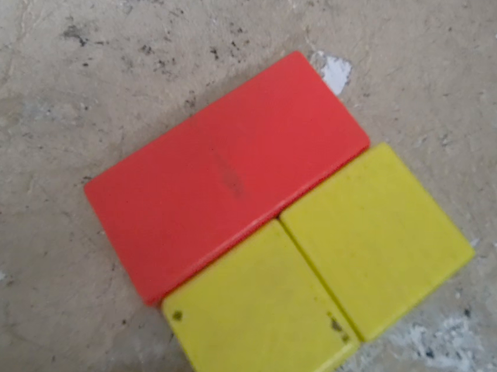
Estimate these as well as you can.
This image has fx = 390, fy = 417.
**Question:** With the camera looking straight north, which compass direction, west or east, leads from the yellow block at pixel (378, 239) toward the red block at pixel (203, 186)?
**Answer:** West.

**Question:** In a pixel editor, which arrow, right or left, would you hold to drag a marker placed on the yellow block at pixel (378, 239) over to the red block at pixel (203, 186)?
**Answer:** Left.

